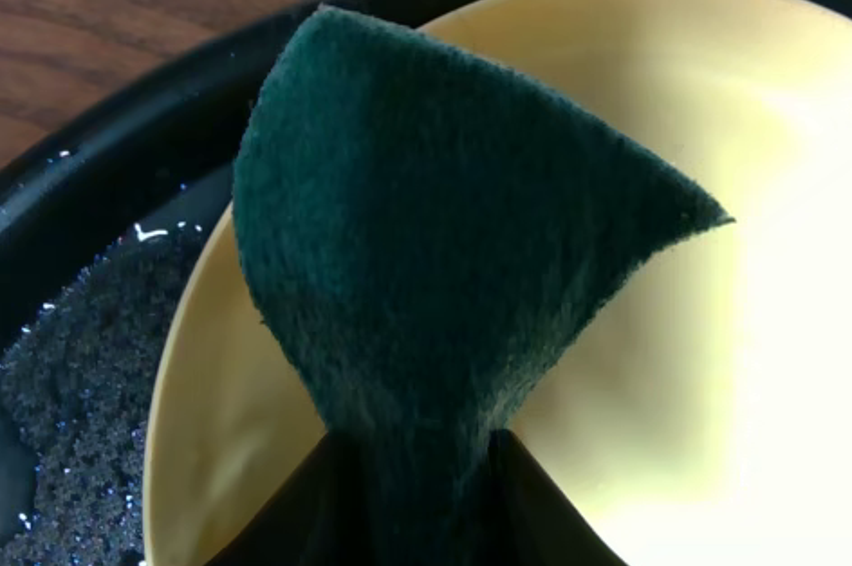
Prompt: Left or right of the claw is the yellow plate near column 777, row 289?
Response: right

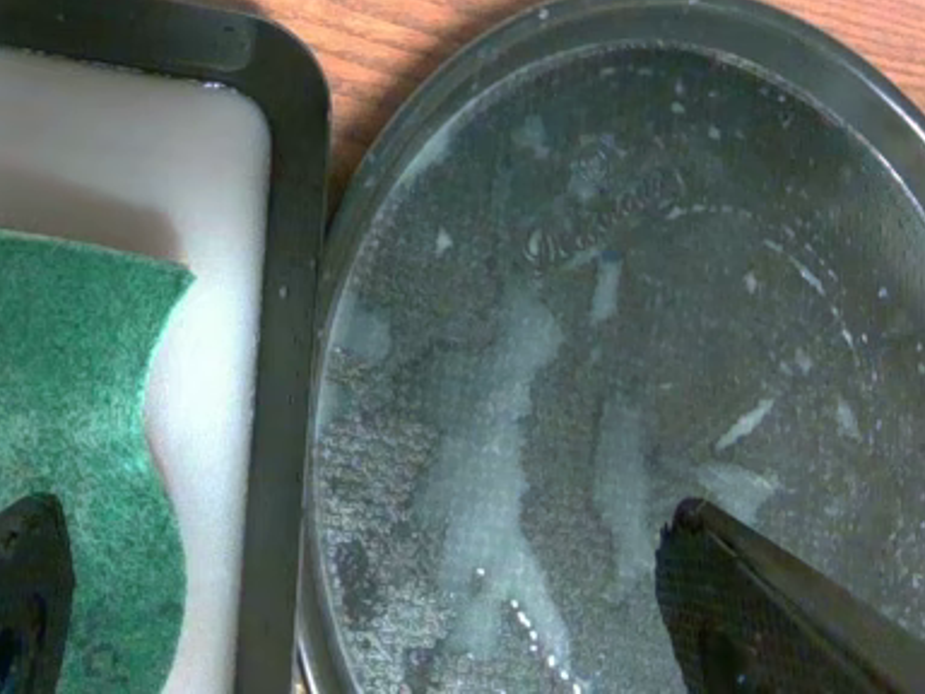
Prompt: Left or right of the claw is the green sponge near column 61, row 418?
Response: left

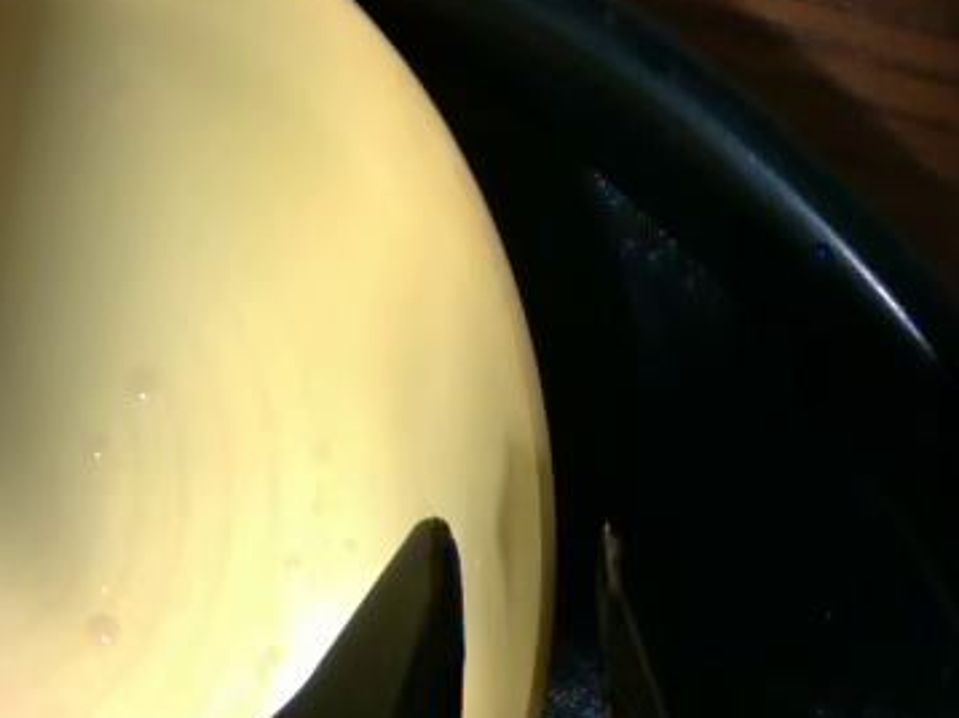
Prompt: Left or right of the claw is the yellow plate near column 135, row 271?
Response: left

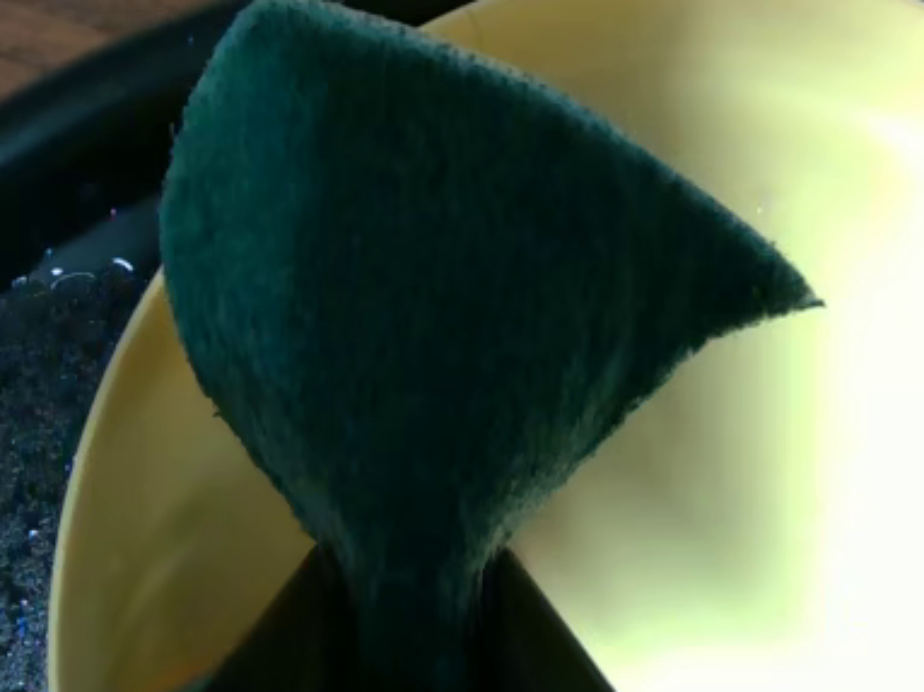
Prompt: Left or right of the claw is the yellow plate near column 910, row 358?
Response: right

